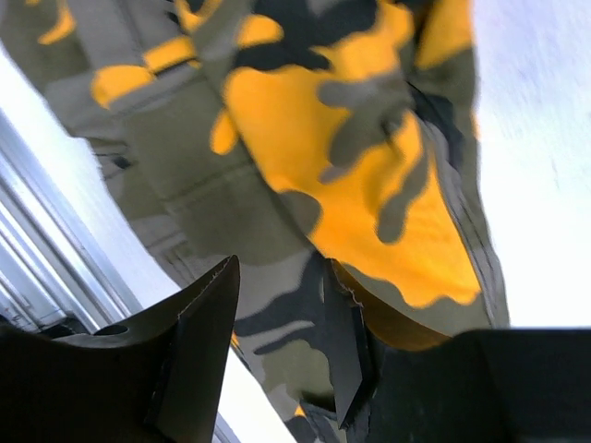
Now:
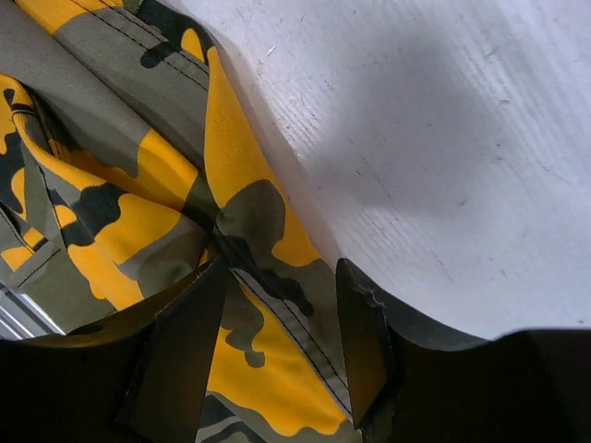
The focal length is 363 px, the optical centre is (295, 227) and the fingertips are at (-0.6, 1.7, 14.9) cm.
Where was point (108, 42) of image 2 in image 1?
out of view
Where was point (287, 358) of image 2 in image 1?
[436, 229]
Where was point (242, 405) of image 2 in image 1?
[374, 276]
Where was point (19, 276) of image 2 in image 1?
[116, 106]
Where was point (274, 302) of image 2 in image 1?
[445, 169]
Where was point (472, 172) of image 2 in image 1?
out of view
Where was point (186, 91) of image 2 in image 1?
out of view
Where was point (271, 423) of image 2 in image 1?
[405, 292]
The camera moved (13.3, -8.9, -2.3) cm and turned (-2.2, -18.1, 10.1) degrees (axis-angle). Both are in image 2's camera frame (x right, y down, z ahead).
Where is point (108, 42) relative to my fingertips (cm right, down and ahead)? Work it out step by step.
Match in image 1: out of view, so can't triangulate
Depth ~ 15.6 cm
Right of the camera ~ -8.2 cm
Down from the camera ~ -8.0 cm
Offset = (right, down, depth) - fingertips = (-8.2, -8.0, 15.6) - (-0.6, 1.7, 14.9) = (-7.6, -9.7, 0.7) cm
Between the fingers? no
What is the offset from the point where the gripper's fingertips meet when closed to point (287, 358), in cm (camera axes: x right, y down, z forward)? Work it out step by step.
Match in image 1: (436, 229)
Lens distortion: small
Corrected for the turn = (436, 229) rotated by (2.2, 18.1, -10.1) degrees = (588, 173)
Shift in x = 588 - 287 = 301 px
Pixels from centre = 588 - 295 = 293 px
Depth = (focal length * move right - pixels from centre * move ahead) / shift = (363 * 13.3 - 293 * (-2.3)) / 301 = (4827.9 - (-673.9)) / 301 = 5501.8 / 301 = 18.3 cm
Right of the camera = (x - centre x) * depth / focal length = (287 - 295) * 18.3 / 363 = -0.4 cm
Down from the camera = (y - centre y) * depth / focal length = (358 - 227) * 18.3 / 363 = 6.6 cm
Offset = (right, down, depth) - fingertips = (-0.4, 6.6, 18.3) - (-0.6, 1.7, 14.9) = (0.2, 4.9, 3.4) cm
Between the fingers? no
